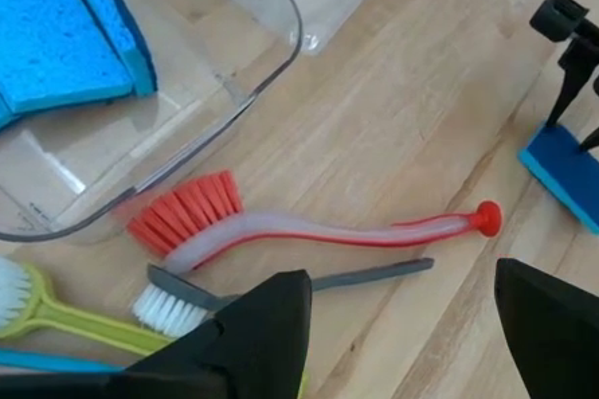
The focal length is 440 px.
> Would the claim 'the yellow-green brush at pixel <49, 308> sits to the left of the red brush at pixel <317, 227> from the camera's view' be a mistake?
no
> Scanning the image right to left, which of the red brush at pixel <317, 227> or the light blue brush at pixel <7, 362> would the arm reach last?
the light blue brush
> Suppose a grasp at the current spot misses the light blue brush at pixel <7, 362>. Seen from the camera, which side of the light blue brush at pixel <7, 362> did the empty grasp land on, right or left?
right
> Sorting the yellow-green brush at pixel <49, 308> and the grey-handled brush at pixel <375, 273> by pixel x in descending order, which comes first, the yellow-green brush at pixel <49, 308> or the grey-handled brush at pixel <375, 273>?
the grey-handled brush
